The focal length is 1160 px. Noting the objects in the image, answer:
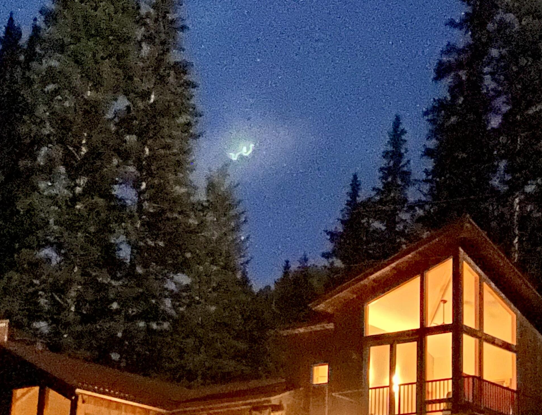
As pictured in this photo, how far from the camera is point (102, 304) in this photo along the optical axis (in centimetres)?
4692

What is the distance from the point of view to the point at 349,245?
176 ft

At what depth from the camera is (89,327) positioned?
149 feet

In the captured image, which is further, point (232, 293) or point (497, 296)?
point (232, 293)

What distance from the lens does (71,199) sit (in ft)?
160

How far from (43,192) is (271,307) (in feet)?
40.3

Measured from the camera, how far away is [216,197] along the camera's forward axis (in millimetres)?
57065

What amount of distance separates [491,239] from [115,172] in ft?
54.9

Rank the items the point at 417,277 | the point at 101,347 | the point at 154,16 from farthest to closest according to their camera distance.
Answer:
the point at 154,16 → the point at 101,347 → the point at 417,277

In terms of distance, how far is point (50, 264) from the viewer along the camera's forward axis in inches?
1831

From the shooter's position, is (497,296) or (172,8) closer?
(497,296)

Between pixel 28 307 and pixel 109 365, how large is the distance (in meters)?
3.99

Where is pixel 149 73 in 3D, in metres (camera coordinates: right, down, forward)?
(-5.51, -6.11, 52.68)

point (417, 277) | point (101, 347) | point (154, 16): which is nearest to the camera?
point (417, 277)

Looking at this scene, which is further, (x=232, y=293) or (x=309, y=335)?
(x=232, y=293)

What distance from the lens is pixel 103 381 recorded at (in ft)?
104

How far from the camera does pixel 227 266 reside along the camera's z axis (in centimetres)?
5343

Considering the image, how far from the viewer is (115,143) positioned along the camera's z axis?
1964 inches

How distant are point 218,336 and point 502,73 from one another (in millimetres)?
15902

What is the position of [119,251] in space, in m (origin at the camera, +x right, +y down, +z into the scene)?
(-6.38, 1.85, 48.46)

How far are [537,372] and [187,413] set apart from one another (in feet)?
31.8

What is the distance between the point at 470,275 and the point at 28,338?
16.3m

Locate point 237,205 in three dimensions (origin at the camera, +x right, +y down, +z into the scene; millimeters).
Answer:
(-1693, -98, 57866)
